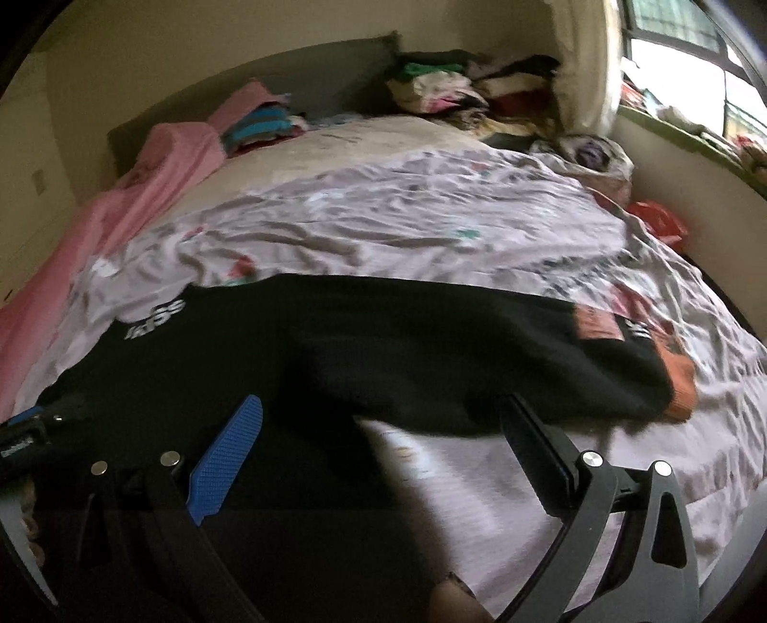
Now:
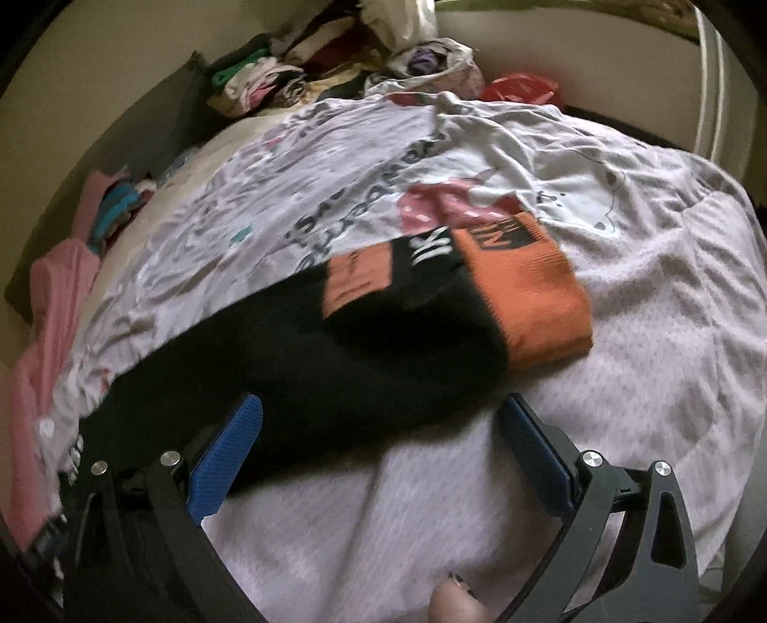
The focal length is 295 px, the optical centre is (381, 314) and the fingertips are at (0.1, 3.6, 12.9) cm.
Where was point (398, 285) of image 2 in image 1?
[627, 342]
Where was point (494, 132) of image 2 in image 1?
[669, 275]
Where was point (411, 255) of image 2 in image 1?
[628, 329]
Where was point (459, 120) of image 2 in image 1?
[652, 252]
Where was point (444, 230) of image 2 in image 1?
[643, 325]
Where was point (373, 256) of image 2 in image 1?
[605, 318]
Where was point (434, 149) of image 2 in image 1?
[631, 264]
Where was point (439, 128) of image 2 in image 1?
[638, 250]
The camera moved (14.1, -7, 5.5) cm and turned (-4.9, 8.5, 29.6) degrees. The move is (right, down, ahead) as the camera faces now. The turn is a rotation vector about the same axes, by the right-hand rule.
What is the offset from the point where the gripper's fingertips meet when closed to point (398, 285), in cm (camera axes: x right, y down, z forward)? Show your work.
In image 1: (627, 342)
Lens distortion: too large to triangulate
Depth by eye ≈ 13.7 cm
Right of the camera = (x - centre x) * depth / focal length = (398 - 381) * 13.7 / 295 = 0.8 cm
Down from the camera = (y - centre y) * depth / focal length = (285 - 314) * 13.7 / 295 = -1.3 cm
From the fingertips = (right, down, depth) - fingertips = (0.8, -1.3, 13.7) - (0.1, 3.6, 12.9) = (0.7, -4.9, 0.8) cm
If I closed now, would that point be between the fingertips? no
